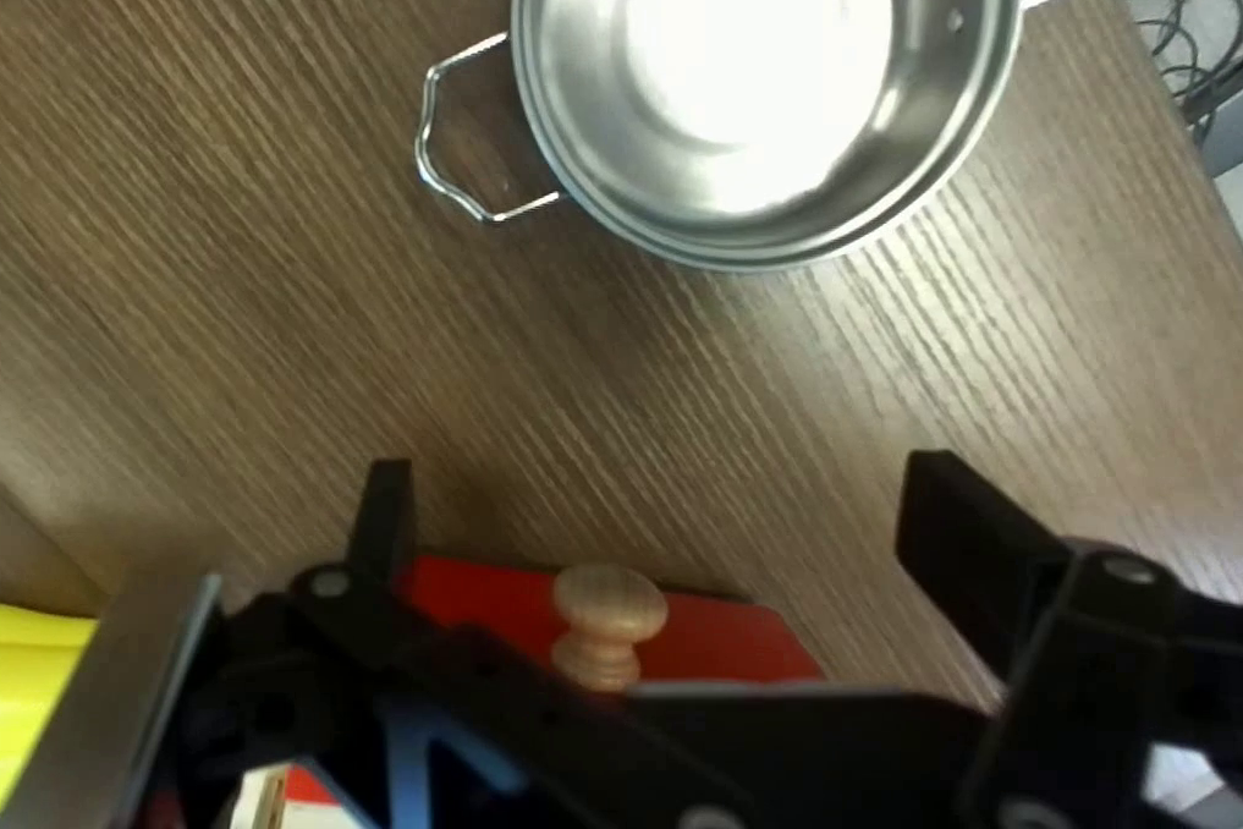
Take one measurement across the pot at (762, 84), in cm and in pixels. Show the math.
Physical size ~ 12.1 cm
Edges: (422, 109), (993, 109)
Size in the image = 993 - 422 = 571 px
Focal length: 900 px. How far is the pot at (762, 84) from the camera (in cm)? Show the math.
Distance from the camera = focal length * physical size / size in the image = 900 * 12.1 / 571 = 19.1 cm
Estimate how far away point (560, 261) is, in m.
0.217
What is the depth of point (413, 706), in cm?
9.0
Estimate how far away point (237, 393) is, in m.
0.224
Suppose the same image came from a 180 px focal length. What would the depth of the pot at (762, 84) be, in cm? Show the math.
Distance from the camera = focal length * physical size / size in the image = 180 * 12.1 / 571 = 3.8 cm
